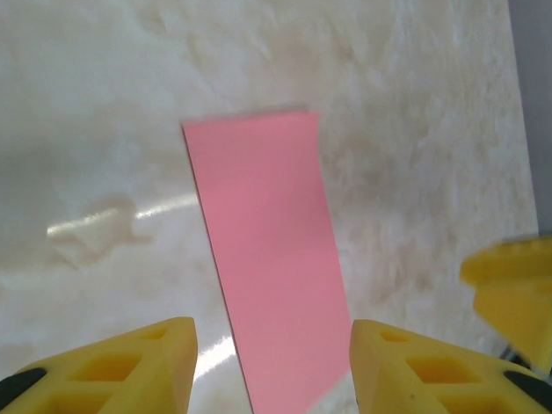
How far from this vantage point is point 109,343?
7.4 cm

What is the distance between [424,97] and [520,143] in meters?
0.261

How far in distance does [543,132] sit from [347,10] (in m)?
0.443

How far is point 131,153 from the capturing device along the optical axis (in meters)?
0.164

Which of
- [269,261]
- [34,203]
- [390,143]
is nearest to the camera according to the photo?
[34,203]

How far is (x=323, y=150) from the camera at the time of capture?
9.66 inches

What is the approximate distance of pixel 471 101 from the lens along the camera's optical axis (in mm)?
400

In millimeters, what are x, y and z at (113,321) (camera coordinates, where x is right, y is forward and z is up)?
(-75, 157, -53)

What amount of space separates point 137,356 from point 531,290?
15.7 cm

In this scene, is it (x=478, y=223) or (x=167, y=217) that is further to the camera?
(x=478, y=223)

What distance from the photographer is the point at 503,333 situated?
0.154m

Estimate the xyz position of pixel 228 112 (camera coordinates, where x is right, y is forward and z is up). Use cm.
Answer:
(-2.7, 19.8, 5.4)

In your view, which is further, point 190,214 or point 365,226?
point 365,226

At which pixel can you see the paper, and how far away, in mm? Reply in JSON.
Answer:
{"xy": [268, 258], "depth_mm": 212}

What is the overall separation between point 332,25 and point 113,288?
9.09 inches

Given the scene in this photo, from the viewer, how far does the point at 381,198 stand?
285mm

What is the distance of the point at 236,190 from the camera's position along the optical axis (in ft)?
0.654

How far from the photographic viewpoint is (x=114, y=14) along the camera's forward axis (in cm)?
16.1
